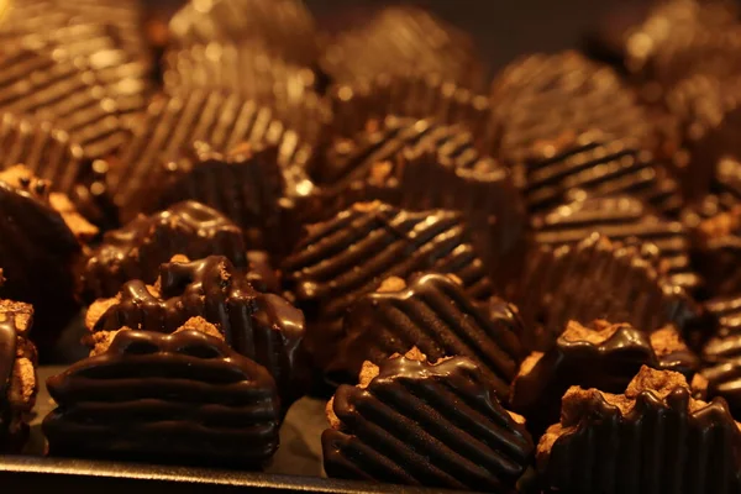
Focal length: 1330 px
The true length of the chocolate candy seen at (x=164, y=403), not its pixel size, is 1.6 inches.
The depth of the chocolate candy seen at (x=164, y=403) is 9.3 inches.
